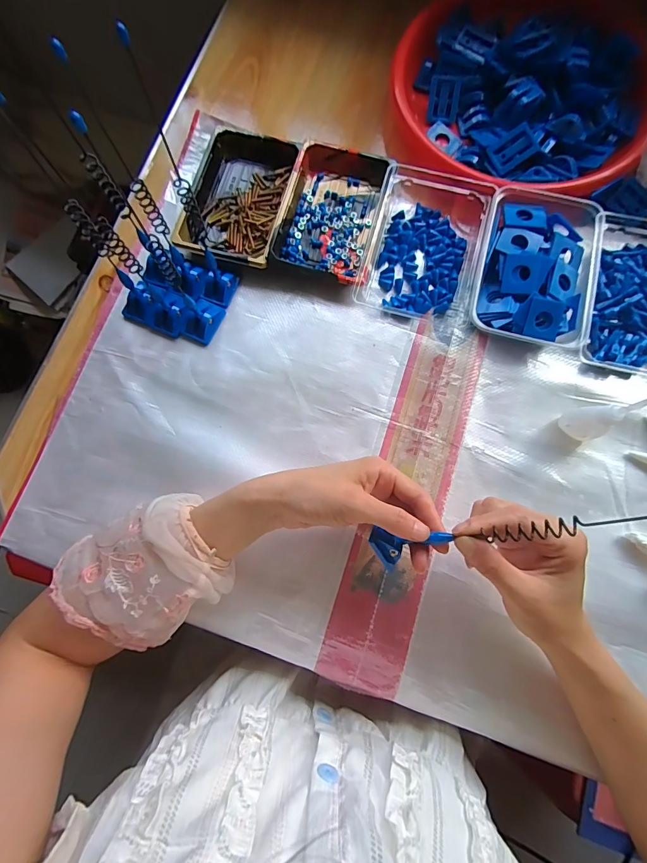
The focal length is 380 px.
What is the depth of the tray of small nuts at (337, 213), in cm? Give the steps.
Opposite edges: (349, 151), (310, 270)
Actual size ≈ 13.9 cm
Apparent size = √((349 - 310)² + (270 - 151)²) = 125 px
Distance = focal length × actual size / apparent size = 380 × 13.9 / 125 = 42.3 cm
